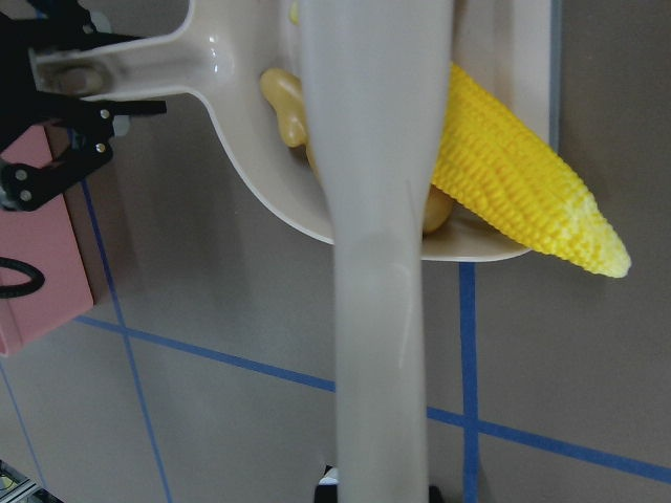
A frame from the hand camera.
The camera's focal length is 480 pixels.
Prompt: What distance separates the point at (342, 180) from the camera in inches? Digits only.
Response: 5.4

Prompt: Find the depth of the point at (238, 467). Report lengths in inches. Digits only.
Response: 20.1

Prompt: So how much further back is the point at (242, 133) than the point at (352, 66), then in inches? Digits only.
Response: 5.7

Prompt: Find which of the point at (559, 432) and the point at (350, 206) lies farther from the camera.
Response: point at (559, 432)

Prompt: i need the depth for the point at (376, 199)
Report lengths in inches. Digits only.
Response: 5.3

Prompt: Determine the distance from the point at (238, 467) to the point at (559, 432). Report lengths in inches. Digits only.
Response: 13.5

